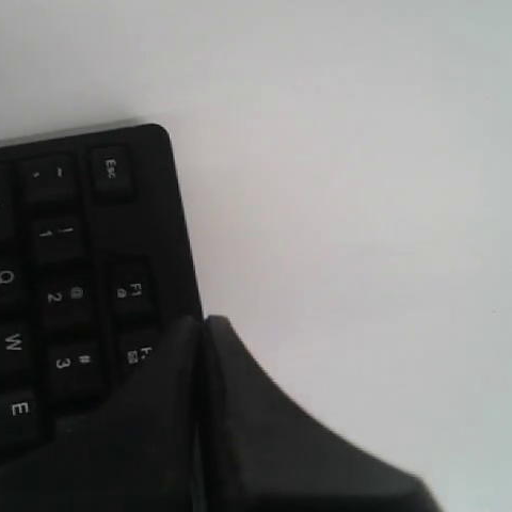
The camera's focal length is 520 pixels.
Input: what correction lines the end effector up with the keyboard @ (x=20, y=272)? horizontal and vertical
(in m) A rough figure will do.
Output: 0.05 left; 0.01 up
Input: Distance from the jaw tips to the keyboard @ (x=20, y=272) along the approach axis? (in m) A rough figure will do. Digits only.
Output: 0.04
